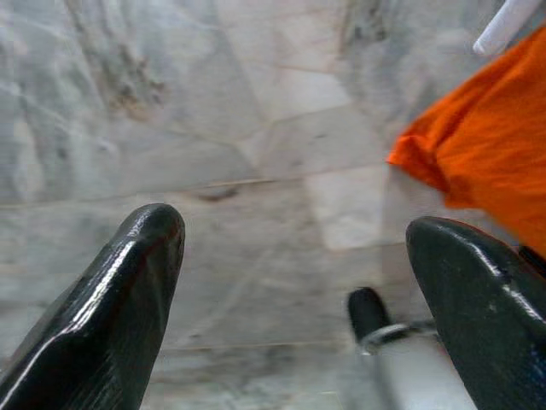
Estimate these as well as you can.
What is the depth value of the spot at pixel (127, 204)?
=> 72.4 centimetres
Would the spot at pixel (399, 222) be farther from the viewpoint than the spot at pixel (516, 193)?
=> yes
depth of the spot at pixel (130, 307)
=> 6.4 centimetres
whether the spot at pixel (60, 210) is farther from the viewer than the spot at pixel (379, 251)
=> yes
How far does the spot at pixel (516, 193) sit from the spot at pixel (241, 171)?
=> 46.3 centimetres
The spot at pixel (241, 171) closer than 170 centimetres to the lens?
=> yes
